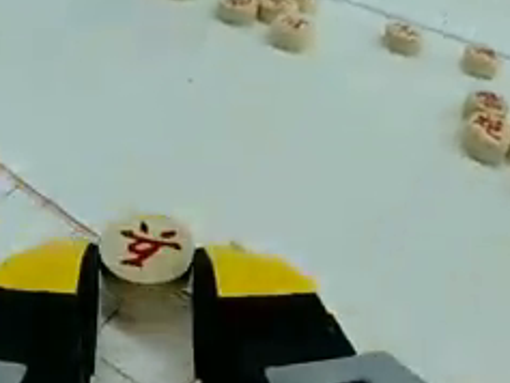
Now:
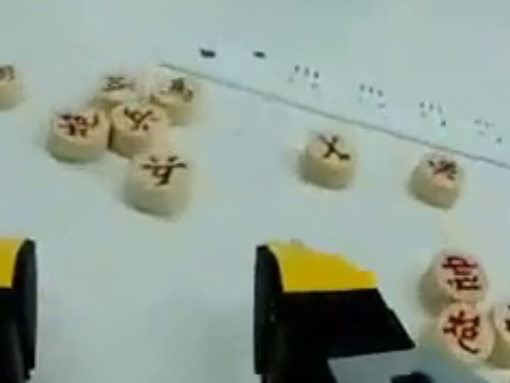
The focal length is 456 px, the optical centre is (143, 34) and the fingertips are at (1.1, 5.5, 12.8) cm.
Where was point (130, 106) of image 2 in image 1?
out of view
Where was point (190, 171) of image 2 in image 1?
[312, 27]
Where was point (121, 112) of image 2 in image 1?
out of view
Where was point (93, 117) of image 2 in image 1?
out of view
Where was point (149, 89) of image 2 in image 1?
out of view
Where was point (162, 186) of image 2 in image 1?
[295, 33]
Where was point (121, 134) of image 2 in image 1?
[266, 9]
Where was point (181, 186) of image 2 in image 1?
[308, 37]
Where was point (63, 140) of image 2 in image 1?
[227, 9]
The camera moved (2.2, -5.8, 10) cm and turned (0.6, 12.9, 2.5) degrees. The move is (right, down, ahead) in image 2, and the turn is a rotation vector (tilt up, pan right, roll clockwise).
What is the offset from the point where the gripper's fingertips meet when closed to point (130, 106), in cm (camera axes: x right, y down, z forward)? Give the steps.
Match in image 1: out of view, so can't triangulate
Estimated depth ≈ 20.4 cm
Right of the camera = (x − centre x) × depth / focal length = (130 − 143) × 20.4 / 456 = -0.6 cm
Down from the camera = (y − centre y) × depth / focal length = (106 − 34) × 20.4 / 456 = 3.2 cm
From the fingertips = (right, down, depth) − fingertips = (-0.6, 3.2, 20.4) − (1.1, 5.5, 12.8) = (-1.7, -2.3, 7.6) cm
Would closing now pinch that exact spot? no
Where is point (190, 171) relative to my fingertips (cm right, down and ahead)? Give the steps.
Match in image 1: (312, 27)
Lens distortion: small
Without the rotation = (312, 27) rotated by (-0.6, -12.9, -2.5) degrees = (202, 27)
Shift in y = 27 − 171 = -144 px
Pixels from centre = 27 − 34 = -7 px
Depth = (focal length × move down − pixels from centre × move ahead) / shift = (456 × (-5.8) − (-7) × 10) / (-144) = (-2644.8 − (-70)) / (-144) = -2574.8 / (-144) = 17.9 cm
Right of the camera ≈ 1.9 cm
Down from the camera ≈ 5.6 cm
From the fingertips = (right, down, depth) − fingertips = (1.9, 5.6, 17.9) − (1.1, 5.5, 12.8) = (0.8, 0.1, 5.1) cm
Would closing now pinch that exact spot? no
